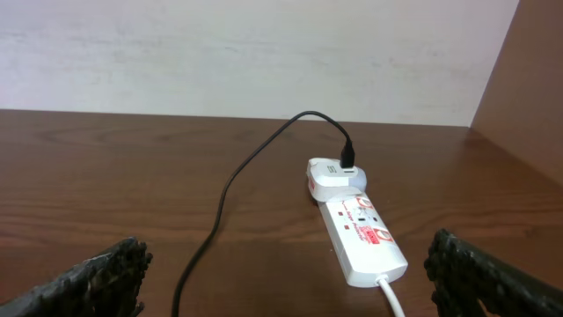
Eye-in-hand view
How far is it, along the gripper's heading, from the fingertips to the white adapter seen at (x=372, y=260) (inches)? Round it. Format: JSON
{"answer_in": 6}
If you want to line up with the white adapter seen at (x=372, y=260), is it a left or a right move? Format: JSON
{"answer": "right"}
